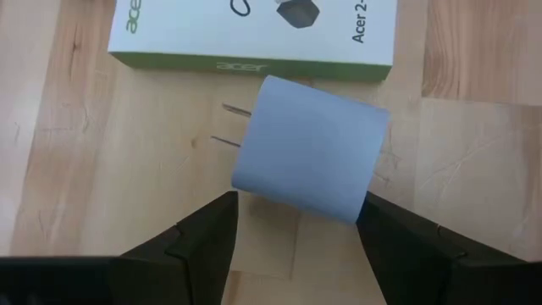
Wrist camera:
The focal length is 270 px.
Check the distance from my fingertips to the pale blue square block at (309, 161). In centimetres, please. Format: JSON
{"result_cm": 2.9}
